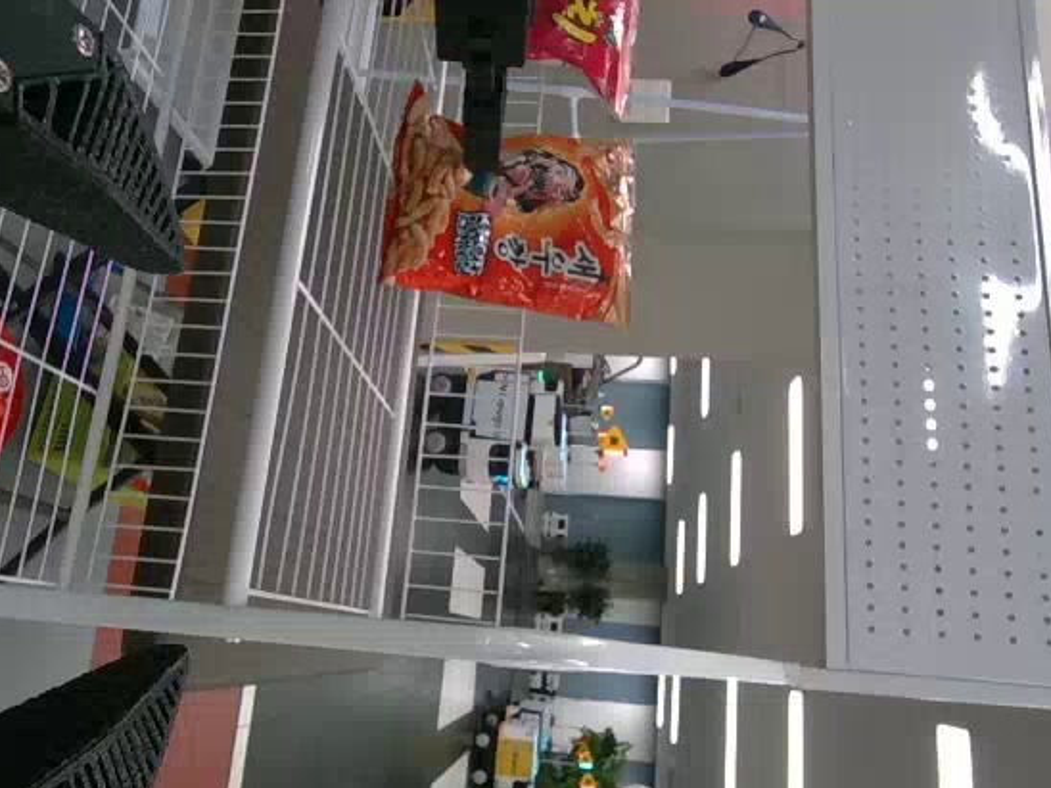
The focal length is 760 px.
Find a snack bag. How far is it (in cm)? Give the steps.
Pixel: (534, 234)
Edges: (396, 183), (628, 227)
Apparent span = √((628 - 396)² + (227 - 183)²) = 236 px
True span ≈ 19.1 cm
Distance from the camera = focal length × true span / apparent span = 760 × 19.1 / 236 = 61.5 cm
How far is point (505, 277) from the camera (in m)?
0.599
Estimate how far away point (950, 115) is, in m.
0.651
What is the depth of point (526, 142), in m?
0.614
